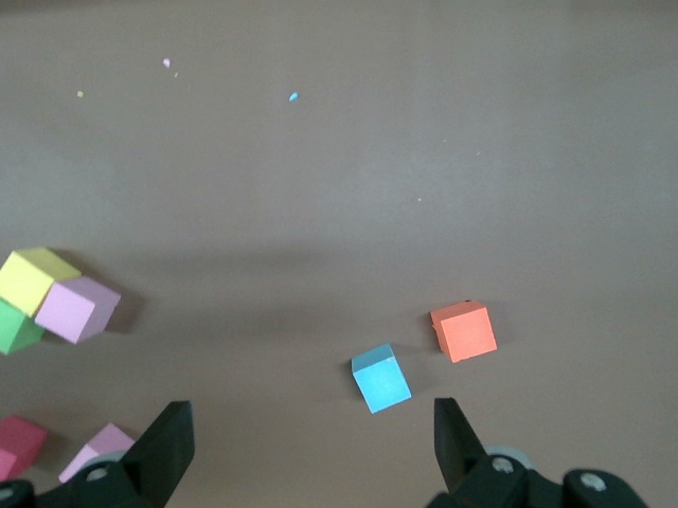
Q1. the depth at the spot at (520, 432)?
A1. ~60.4 centimetres

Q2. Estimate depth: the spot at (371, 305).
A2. ~58.6 centimetres

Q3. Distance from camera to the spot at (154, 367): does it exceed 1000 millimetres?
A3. no

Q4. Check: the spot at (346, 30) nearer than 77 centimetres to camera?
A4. yes

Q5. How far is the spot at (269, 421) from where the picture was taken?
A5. ~60.0 centimetres

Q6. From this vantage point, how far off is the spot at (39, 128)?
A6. ~55.5 centimetres

